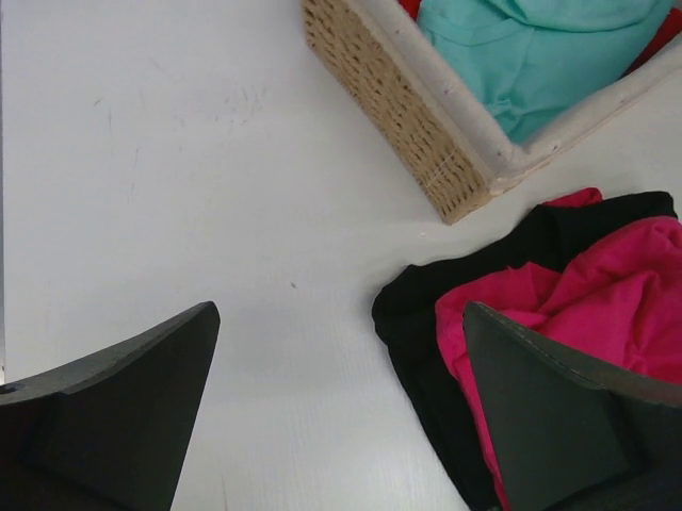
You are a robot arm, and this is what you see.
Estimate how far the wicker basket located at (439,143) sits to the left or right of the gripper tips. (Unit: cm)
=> Right: 7.1 centimetres
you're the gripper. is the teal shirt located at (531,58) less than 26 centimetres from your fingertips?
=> No
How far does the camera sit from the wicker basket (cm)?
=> 30.6 centimetres
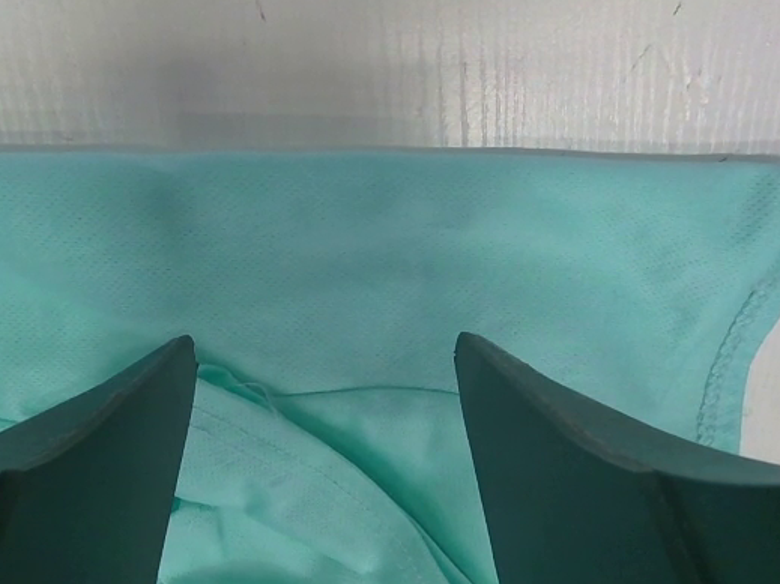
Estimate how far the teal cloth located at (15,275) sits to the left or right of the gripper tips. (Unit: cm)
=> Left: 9.0 centimetres
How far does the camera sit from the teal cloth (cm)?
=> 16.9 centimetres
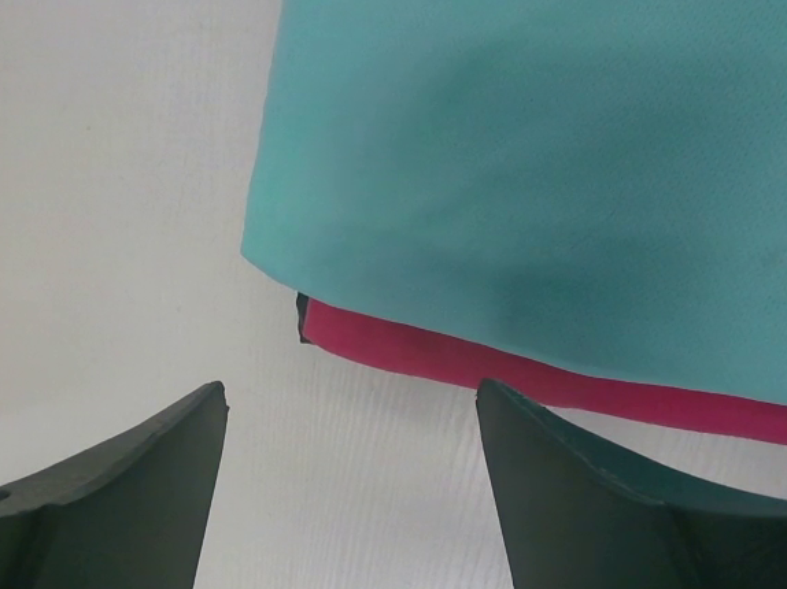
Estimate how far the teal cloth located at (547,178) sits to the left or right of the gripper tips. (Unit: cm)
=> Right: 5.4 centimetres
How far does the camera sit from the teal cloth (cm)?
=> 14.5 centimetres
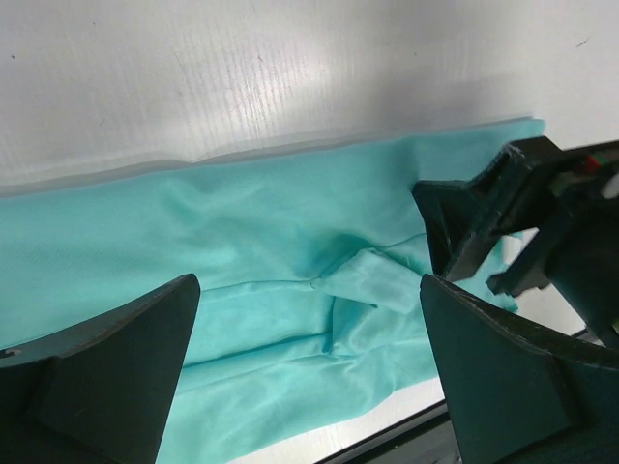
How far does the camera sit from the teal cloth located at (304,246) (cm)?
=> 26.7 centimetres
